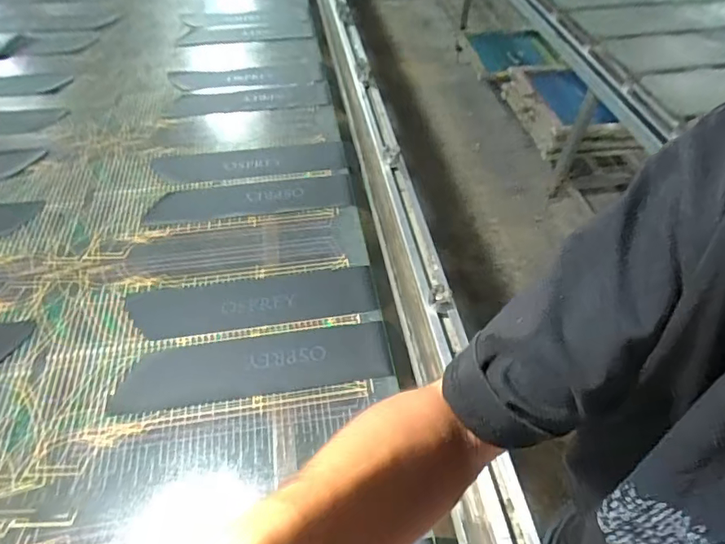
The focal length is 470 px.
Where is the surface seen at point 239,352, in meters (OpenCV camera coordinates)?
(-0.197, 0.128, 0.757)

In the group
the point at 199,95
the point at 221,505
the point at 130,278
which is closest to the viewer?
the point at 221,505

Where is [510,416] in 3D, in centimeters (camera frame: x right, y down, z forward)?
(8.3, 8.1, 26.6)

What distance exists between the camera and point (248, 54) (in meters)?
1.580

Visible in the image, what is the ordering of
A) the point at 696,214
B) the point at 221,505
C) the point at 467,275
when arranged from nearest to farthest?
the point at 696,214 < the point at 221,505 < the point at 467,275

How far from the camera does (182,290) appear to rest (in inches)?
32.74

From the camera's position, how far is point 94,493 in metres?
0.623

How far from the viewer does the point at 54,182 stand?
3.318ft

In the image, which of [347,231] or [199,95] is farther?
[199,95]

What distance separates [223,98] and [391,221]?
63.8 cm

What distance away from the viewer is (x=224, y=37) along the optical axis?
5.050 ft

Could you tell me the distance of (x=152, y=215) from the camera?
36.89 inches

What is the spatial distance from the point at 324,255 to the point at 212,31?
3.489 feet

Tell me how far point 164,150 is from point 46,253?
1.098ft

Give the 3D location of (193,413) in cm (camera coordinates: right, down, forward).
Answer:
(-24.5, 20.5, 68.9)

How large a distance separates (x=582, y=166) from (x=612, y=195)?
21.5 cm

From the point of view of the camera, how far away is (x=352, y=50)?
1.166 meters

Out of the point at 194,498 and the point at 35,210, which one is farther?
the point at 35,210

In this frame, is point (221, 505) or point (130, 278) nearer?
point (221, 505)

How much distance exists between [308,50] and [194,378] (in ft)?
3.935

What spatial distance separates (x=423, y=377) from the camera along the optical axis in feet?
2.470

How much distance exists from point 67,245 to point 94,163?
24.5 centimetres

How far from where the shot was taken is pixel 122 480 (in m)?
0.634
